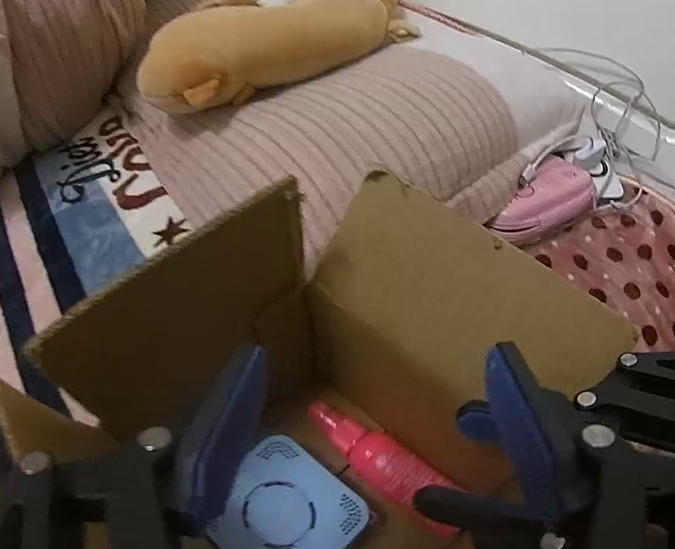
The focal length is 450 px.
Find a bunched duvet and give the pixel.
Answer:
[16, 11]

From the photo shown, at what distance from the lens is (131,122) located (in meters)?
0.516

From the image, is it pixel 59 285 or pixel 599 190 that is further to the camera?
pixel 599 190

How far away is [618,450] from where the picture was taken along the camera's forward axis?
2.69 inches

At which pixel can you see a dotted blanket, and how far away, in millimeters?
(631, 266), 359 millimeters

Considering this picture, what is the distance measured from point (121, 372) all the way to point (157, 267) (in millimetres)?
54

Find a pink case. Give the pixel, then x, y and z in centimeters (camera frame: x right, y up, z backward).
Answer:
(545,200), at (19.1, 6.6, -37.1)

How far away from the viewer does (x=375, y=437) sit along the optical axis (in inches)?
10.27

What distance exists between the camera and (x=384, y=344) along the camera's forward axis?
21.1 centimetres

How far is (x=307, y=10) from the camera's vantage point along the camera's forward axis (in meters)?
0.406

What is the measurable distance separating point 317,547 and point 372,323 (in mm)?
131

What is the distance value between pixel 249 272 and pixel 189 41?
0.298m

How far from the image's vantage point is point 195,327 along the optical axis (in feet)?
0.623

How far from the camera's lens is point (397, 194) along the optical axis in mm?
200

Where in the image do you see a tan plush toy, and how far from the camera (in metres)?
(263, 33), 0.379 metres

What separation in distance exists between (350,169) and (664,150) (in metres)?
0.398

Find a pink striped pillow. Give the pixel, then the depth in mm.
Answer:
[379, 135], 342 mm

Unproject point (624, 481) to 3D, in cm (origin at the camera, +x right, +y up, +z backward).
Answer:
(5.0, -3.9, -6.1)

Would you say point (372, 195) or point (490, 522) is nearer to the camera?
point (490, 522)

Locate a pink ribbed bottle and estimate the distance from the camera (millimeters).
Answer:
[386,457], 249 millimeters

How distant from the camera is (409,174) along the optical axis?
0.336m

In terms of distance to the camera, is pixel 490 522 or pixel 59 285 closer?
pixel 490 522

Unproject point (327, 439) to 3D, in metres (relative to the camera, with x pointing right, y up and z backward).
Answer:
(-0.008, -0.105, -0.269)
